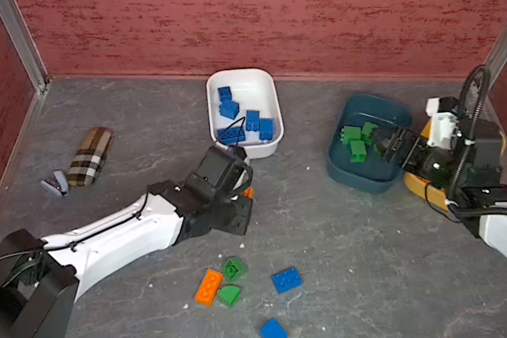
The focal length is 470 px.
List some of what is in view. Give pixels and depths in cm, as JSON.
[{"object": "small grey clip object", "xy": [57, 186], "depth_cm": 100.9}]
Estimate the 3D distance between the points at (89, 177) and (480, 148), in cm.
76.5
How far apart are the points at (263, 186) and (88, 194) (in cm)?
38.6
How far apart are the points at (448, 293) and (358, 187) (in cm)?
26.7
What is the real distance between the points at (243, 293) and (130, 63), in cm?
67.3
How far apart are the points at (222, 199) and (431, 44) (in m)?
0.738
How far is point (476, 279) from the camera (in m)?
0.900
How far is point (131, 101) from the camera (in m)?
1.198
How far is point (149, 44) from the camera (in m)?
1.184
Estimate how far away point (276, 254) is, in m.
0.939
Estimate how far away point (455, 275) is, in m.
0.909
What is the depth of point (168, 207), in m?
0.612
